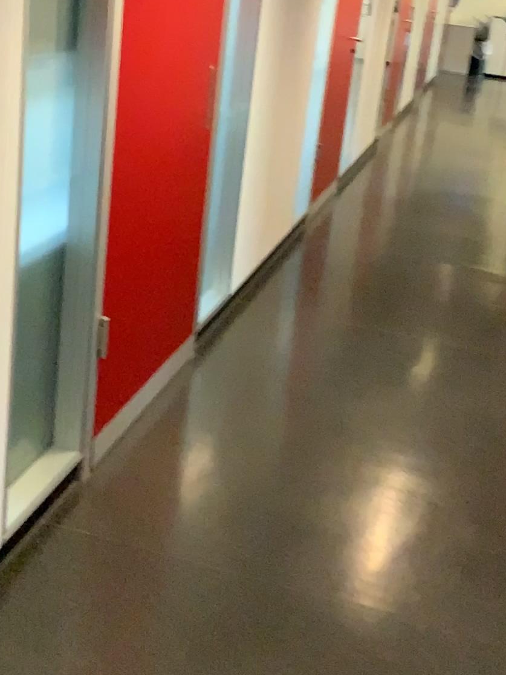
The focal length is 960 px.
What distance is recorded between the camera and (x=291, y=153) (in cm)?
483

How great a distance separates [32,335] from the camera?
254cm

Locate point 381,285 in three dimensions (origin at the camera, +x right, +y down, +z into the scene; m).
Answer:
(0.66, -0.27, 4.96)

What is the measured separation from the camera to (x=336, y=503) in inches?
114

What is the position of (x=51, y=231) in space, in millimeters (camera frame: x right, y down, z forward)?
(-535, -280, 2522)

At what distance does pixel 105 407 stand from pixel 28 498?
47 centimetres

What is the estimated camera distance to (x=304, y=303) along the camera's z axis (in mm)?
4495

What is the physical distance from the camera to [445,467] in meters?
3.18

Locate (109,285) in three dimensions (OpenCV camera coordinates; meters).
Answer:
(-0.41, -0.15, 2.76)

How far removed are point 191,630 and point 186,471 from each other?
2.35 ft

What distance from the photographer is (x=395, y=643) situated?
2366mm

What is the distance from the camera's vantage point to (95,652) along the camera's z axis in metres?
2.21

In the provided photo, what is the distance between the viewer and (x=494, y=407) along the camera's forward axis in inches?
144

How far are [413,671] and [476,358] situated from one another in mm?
2020

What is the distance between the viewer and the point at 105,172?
8.36 feet
